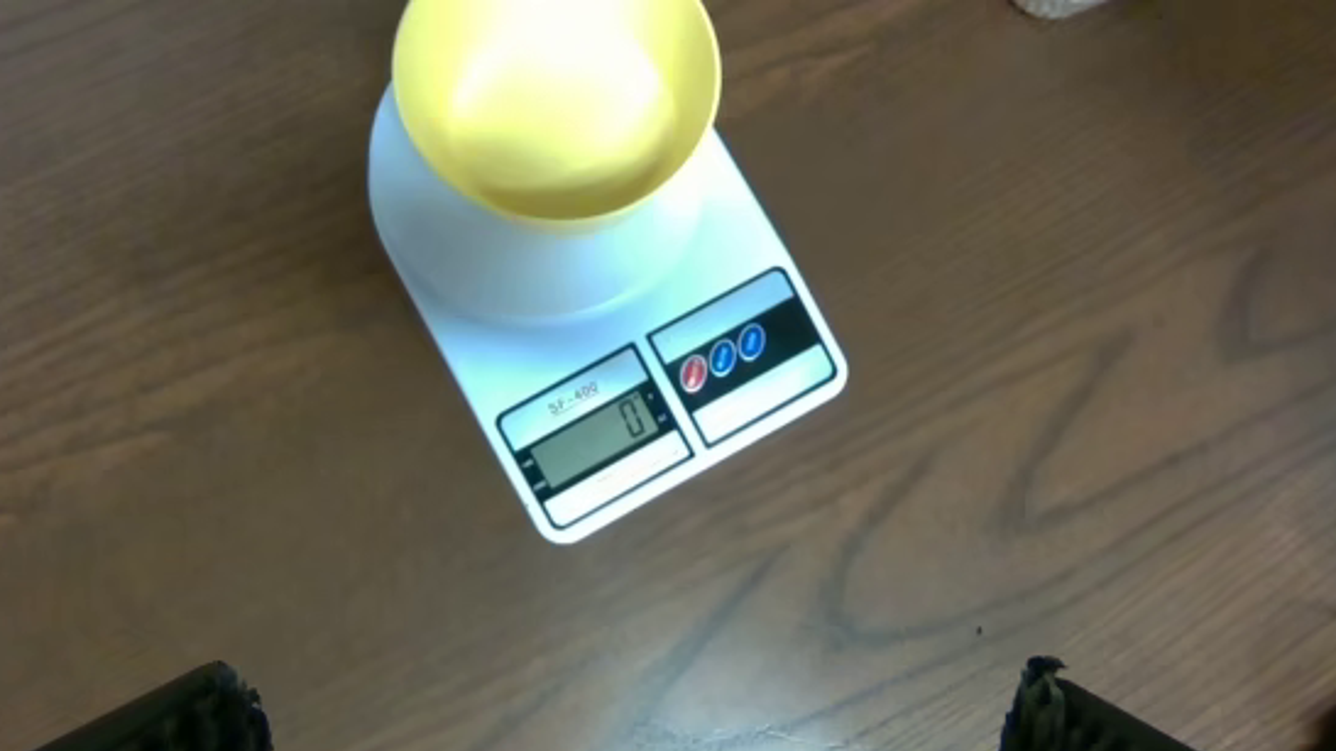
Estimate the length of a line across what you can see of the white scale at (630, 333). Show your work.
Physical size ≈ 14.9 cm
Opposite edges: (437, 340), (740, 176)
Size in pixels = √((740 - 437)² + (340 - 176)²) = 345 px
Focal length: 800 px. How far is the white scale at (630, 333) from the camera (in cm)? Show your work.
Distance = focal length × physical size / size in pixels = 800 × 14.9 / 345 = 34.6 cm
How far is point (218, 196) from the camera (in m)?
0.361
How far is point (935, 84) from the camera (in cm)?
38.3
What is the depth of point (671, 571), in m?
0.348
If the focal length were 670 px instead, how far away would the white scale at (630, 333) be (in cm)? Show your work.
Distance = focal length × physical size / size in pixels = 670 × 14.9 / 345 = 28.9 cm
